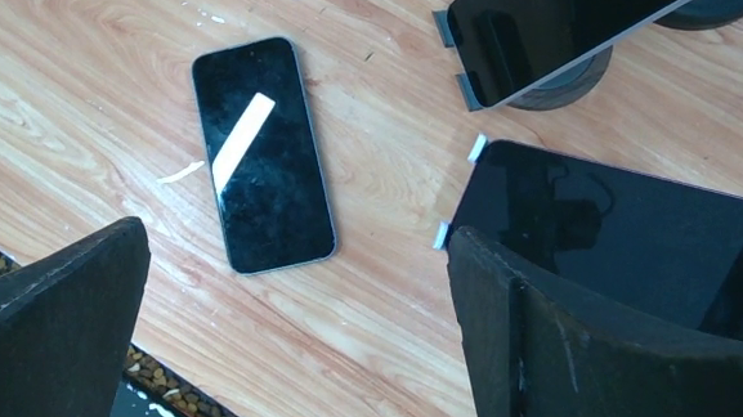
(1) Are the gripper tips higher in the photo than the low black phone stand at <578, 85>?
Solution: no
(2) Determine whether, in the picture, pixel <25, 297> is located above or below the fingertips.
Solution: below
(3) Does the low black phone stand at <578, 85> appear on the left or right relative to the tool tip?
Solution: right
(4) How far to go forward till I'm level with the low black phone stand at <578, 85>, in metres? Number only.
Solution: 0.175
